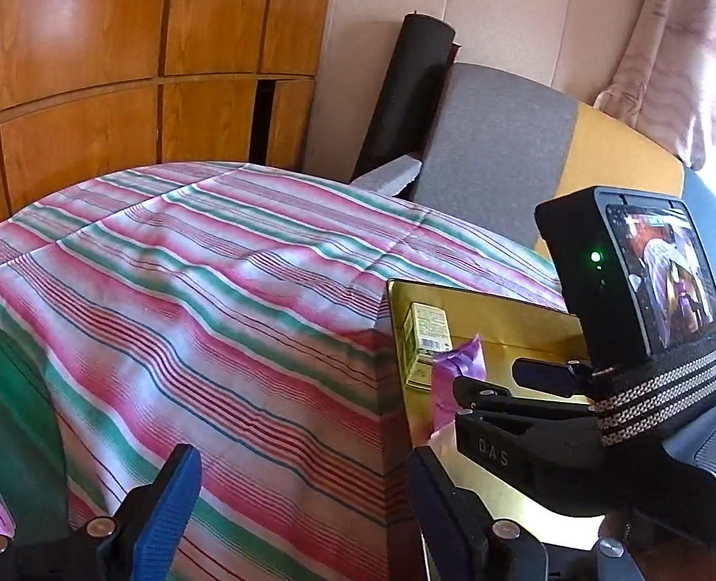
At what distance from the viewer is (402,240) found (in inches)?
20.46

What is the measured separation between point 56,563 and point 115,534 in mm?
16

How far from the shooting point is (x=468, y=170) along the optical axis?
1.010m

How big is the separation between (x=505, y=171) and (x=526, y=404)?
96.3 cm

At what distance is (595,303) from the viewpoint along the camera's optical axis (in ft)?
0.331

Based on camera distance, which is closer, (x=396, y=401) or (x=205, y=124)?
(x=396, y=401)

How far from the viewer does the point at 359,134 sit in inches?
53.27

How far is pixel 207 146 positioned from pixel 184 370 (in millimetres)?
829

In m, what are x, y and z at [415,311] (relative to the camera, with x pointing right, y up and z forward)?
(0.049, -0.017, 0.325)

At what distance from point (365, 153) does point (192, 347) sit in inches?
40.79

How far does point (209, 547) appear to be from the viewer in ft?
0.509

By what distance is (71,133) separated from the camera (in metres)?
0.514

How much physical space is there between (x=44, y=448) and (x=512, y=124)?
3.757 ft

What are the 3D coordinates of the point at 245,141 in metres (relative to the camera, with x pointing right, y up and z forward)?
(-0.316, 0.454, 1.056)

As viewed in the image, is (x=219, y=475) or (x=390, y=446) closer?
(x=219, y=475)

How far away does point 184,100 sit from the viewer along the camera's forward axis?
0.760 m

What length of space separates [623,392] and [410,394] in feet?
0.674

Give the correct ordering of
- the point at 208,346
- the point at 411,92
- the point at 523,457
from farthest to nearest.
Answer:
the point at 411,92 → the point at 208,346 → the point at 523,457

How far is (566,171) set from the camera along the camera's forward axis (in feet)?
2.991

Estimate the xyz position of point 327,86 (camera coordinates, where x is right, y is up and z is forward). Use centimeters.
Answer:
(-8.5, 77.1, 130.5)

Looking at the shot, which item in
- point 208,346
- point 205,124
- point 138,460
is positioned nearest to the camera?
point 138,460

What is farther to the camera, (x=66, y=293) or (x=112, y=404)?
(x=66, y=293)

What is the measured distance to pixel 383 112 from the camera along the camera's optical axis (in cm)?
110.2
